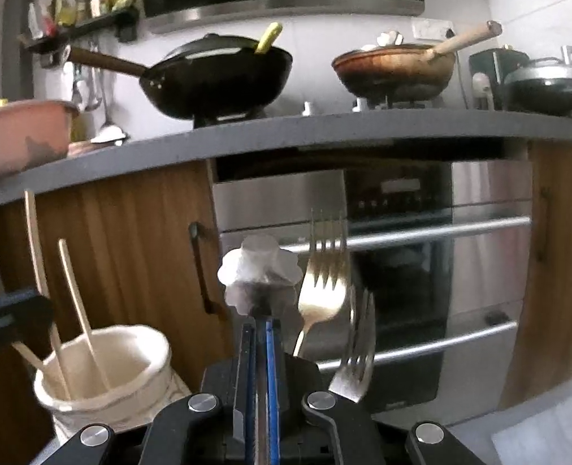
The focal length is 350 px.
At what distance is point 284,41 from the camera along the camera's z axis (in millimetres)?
987

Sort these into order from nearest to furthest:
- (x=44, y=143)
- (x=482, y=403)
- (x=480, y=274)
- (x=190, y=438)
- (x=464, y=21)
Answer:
(x=190, y=438) < (x=44, y=143) < (x=480, y=274) < (x=482, y=403) < (x=464, y=21)

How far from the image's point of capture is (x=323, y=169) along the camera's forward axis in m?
0.53

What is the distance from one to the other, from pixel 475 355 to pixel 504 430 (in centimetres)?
36.3

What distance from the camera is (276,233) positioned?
536 millimetres

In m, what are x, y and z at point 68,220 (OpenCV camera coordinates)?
(-0.362, -0.024, 0.503)

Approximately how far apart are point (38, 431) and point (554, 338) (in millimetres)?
1225

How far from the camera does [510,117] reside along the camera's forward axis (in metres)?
0.49

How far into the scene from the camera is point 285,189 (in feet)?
1.71

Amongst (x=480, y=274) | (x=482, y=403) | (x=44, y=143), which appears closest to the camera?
(x=44, y=143)

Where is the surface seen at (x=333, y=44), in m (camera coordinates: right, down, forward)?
(0.161, -0.601, 0.998)

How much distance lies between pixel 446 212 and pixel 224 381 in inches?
21.47

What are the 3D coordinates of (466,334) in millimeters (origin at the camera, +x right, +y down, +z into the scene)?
(339, 184, 567)

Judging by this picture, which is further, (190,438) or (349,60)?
(349,60)

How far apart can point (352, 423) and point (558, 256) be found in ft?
2.54

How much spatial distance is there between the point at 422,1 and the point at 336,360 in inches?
43.36

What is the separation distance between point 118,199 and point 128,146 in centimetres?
9.2

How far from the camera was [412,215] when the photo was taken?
0.54m

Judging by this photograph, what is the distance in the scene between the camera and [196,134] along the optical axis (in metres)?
0.47

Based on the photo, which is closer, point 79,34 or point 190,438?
point 190,438

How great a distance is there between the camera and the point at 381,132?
1.589 feet

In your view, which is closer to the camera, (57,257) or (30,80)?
(57,257)

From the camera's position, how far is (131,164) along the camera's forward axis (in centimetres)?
46.8
